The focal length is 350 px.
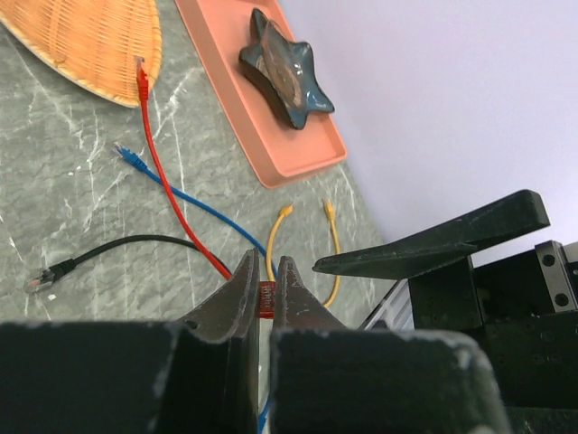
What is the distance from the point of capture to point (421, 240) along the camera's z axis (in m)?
0.197

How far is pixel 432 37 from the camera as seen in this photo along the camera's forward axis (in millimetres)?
633

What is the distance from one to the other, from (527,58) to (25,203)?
0.716 meters

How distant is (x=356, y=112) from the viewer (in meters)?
0.759

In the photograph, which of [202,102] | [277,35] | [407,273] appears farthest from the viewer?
[277,35]

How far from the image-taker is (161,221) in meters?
0.404

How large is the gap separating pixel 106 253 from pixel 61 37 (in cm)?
23.9

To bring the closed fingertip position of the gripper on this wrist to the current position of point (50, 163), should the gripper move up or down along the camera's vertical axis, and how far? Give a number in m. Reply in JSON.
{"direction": "up", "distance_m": 0.072}

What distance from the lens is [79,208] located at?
345 millimetres

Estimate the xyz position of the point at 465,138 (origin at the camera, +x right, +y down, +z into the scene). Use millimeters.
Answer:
(331, -150, 653)

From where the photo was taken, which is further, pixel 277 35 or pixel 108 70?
pixel 277 35

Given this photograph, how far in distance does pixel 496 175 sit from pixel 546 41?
8.73 inches

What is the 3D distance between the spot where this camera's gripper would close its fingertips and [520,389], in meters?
0.136

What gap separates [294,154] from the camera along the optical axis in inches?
23.78

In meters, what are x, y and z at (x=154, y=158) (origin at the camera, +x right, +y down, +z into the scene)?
(-0.156, -0.071, 0.414)

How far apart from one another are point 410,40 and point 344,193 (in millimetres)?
311

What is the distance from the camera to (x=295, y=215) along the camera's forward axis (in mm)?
577

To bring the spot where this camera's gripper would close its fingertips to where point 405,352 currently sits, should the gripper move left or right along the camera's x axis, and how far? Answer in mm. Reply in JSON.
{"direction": "right", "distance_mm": 17}

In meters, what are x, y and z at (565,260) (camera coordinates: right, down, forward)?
(0.139, 0.021, 0.175)

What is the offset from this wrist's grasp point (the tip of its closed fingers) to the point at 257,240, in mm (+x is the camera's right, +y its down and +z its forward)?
(-36, 13, 352)

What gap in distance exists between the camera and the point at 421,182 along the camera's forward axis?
0.725 meters

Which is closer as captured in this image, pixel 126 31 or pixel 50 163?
pixel 50 163

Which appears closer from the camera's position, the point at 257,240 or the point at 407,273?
the point at 407,273

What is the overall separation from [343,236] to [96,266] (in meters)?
0.430

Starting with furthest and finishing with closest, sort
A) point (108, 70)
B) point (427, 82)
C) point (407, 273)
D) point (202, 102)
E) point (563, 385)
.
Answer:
point (427, 82) → point (202, 102) → point (108, 70) → point (407, 273) → point (563, 385)

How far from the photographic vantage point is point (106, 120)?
15.47 inches

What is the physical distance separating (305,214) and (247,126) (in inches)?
6.91
